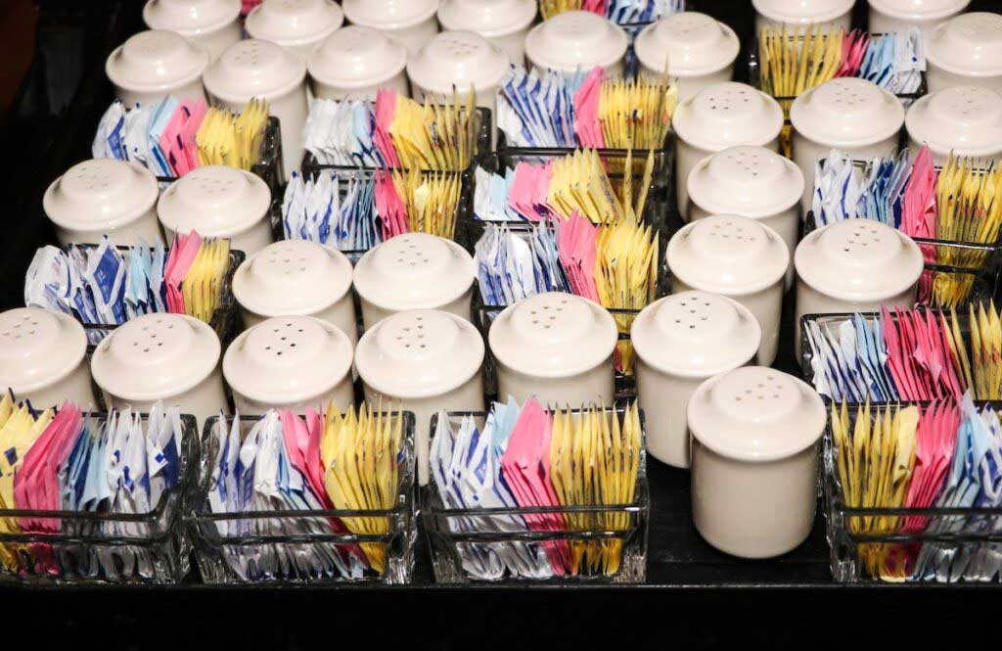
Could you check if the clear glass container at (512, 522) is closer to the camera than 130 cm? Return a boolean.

True

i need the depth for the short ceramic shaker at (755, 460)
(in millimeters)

Around 847 mm.

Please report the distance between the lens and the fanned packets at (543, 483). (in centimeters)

That's 86.0 cm.

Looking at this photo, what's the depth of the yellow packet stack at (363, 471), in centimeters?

Somewhere near 86.4 cm.

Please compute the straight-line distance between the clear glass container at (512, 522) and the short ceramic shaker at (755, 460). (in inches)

4.1 in

